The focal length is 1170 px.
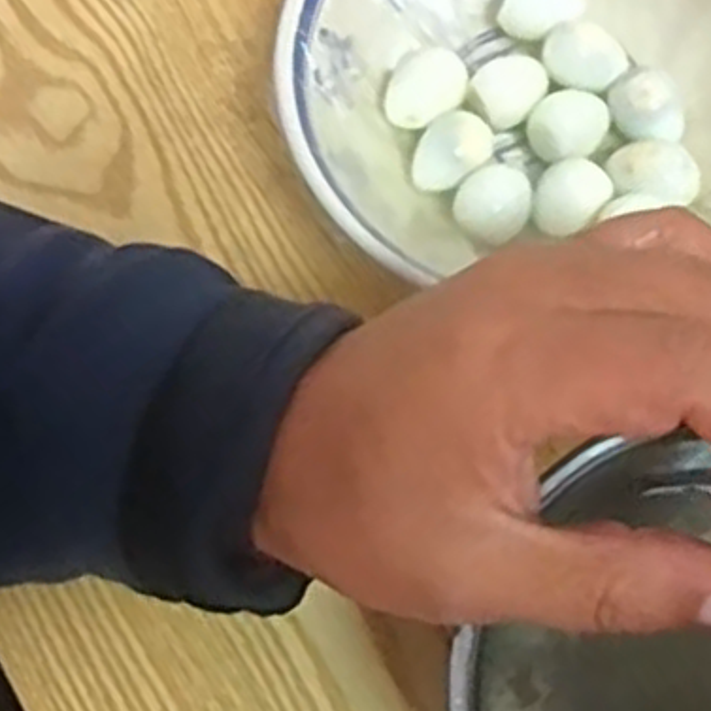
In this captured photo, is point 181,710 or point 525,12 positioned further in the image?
point 525,12

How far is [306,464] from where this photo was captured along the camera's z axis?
0.259m

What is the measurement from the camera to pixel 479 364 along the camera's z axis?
23.0 centimetres

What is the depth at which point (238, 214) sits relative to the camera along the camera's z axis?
404 millimetres

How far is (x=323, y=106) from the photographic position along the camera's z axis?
372mm

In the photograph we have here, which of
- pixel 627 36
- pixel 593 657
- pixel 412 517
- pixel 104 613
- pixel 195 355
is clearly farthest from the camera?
pixel 627 36

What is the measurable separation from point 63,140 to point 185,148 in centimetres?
4.5

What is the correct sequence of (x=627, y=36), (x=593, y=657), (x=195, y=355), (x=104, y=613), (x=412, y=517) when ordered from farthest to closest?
(x=627, y=36) > (x=104, y=613) > (x=593, y=657) > (x=195, y=355) > (x=412, y=517)

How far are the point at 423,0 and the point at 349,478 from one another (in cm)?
21.1

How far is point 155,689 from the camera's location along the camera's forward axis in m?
0.355

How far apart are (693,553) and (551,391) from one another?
4.3cm

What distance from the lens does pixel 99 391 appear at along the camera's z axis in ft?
0.920

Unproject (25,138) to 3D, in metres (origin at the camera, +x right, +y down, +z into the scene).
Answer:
(-0.119, -0.078, 0.416)

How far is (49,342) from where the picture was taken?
28.8 centimetres

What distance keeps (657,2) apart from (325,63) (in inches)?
4.62

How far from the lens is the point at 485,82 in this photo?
1.264ft

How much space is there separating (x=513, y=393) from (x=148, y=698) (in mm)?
184

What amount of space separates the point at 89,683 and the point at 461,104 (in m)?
0.217

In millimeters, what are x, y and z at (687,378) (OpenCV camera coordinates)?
(61, 4, 217)

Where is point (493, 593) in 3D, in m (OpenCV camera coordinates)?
(0.028, 0.049, 0.243)

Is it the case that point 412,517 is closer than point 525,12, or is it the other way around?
point 412,517

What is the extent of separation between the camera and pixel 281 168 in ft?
1.328

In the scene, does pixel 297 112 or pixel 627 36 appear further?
pixel 627 36
